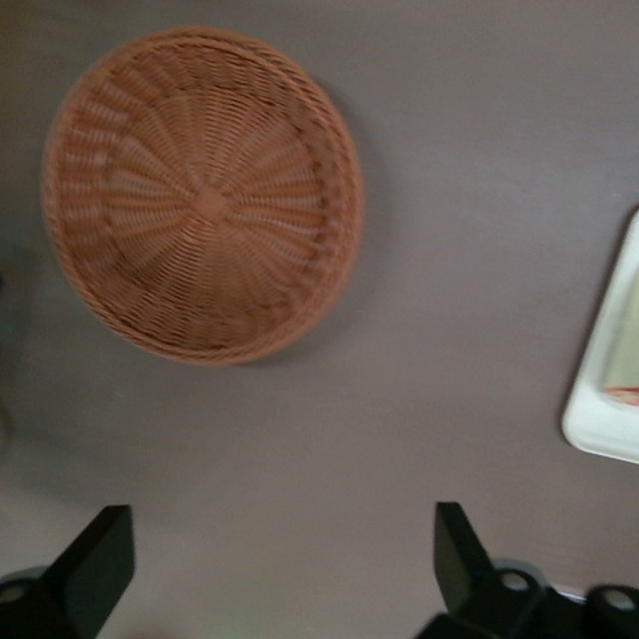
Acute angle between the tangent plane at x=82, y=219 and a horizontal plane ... 53°
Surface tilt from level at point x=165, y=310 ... 39°
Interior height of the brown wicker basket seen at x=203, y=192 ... 1.9 inches
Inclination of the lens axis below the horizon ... 77°
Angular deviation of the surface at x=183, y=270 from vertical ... 87°
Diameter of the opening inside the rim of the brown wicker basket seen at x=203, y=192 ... 10.9 inches
